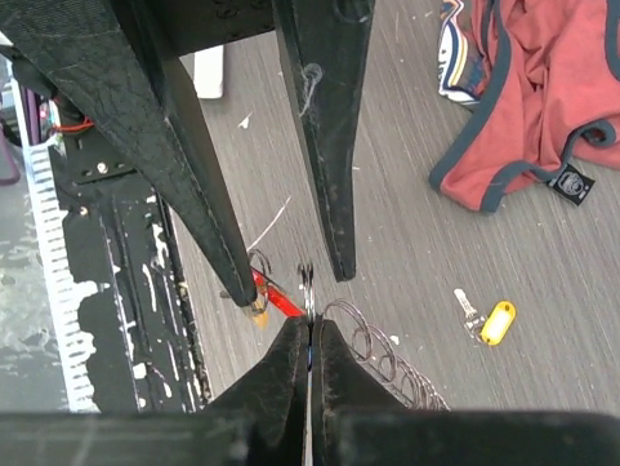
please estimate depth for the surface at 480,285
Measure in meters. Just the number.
0.516
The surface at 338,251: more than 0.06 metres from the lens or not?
yes
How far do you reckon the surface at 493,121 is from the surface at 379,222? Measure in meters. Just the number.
0.155
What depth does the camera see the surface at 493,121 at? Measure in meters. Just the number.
0.525
